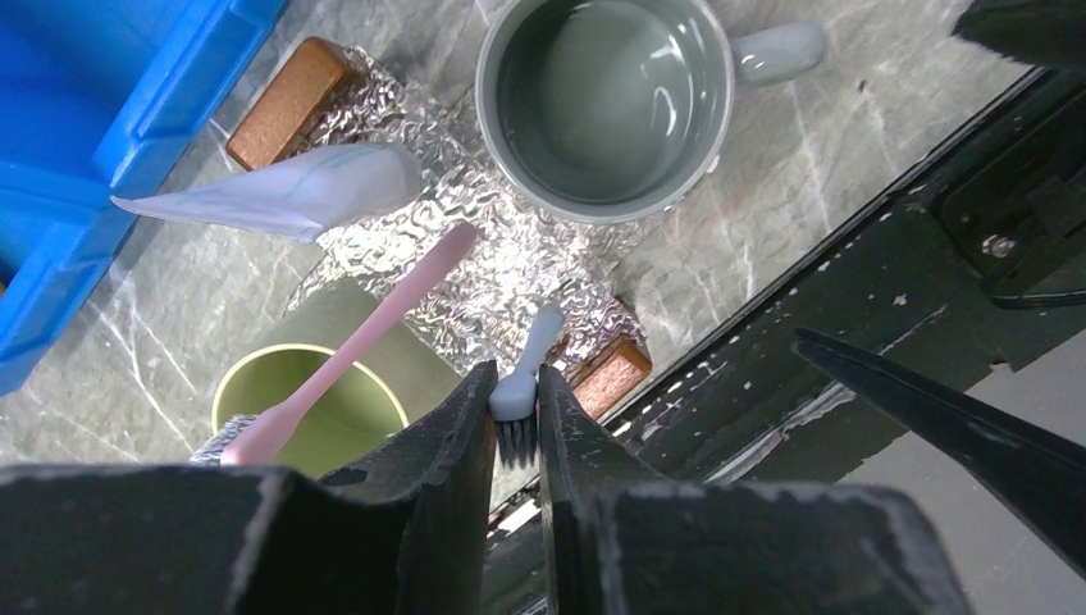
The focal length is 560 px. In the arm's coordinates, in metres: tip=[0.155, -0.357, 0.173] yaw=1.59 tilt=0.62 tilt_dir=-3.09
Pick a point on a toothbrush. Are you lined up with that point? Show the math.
Toothbrush: pixel (439, 259)
Where the gripper would land if lowered straight down: (519, 375)
Error right in the image ≈ -0.037 m
Error up in the image ≈ 0.017 m
Image right, in the arm's axes = (cos(yaw), sin(yaw)) = (cos(1.59), sin(1.59)) = (-0.019, 1.000)
Image up, in the arm's axes = (-sin(yaw), cos(yaw)) = (-1.000, -0.019)
Move = error right * image right + error up * image up = -0.037 * (-0.019, 1.000) + 0.017 * (-1.000, -0.019) = (-0.016, -0.037) m
Target = tip + move = (0.155, -0.357) + (-0.016, -0.037) = (0.139, -0.394) m
Length of the move = sqrt((-0.016)^2 + (-0.037)^2) = 0.040 m
Lined up (within 0.02 m)? 0.040 >= 0.02, so no
